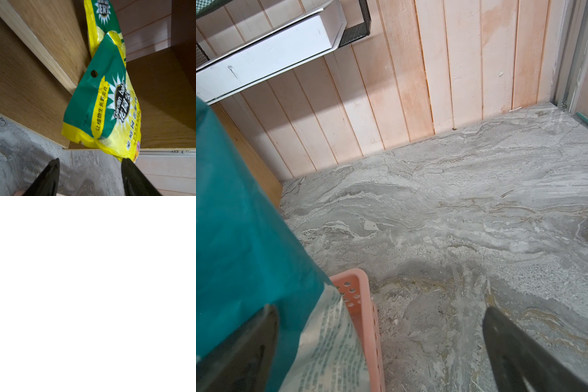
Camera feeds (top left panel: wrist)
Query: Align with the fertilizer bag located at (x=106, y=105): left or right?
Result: right
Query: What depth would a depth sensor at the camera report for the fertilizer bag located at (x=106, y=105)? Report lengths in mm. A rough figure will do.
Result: 107
